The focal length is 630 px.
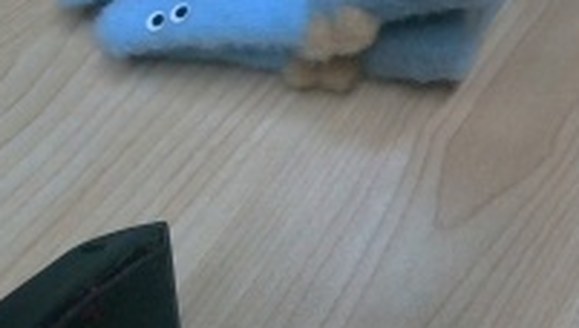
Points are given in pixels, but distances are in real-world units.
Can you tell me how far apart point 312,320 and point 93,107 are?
87 millimetres

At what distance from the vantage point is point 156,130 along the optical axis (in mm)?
168

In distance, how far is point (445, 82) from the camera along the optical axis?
159 millimetres

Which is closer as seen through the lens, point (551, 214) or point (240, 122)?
point (551, 214)

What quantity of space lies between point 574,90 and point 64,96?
133 millimetres

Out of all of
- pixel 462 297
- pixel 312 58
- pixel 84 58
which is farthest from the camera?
pixel 84 58

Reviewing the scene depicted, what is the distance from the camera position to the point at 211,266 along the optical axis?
140 mm

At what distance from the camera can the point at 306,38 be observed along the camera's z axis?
0.152 meters

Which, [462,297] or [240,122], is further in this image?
[240,122]

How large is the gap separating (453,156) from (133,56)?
0.095 metres

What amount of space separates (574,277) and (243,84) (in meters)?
0.098

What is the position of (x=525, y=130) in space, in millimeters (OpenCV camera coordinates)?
(57, -8, 145)

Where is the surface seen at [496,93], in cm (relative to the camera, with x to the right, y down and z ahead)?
(5.2, -1.8, 15.4)

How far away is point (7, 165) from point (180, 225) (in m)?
0.051

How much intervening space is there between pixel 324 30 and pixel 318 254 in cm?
5.2

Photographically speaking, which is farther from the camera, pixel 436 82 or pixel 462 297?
pixel 436 82

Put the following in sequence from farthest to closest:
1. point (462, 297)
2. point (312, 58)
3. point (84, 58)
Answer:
point (84, 58), point (312, 58), point (462, 297)

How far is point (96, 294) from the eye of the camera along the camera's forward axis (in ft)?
0.230

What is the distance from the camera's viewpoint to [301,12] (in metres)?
0.153

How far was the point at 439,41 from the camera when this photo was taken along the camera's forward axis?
0.144 meters

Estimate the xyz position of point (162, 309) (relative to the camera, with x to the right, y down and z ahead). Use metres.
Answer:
(-0.016, 0.018, 0.081)

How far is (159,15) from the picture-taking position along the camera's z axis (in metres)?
0.170

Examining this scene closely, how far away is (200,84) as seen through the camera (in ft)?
0.575
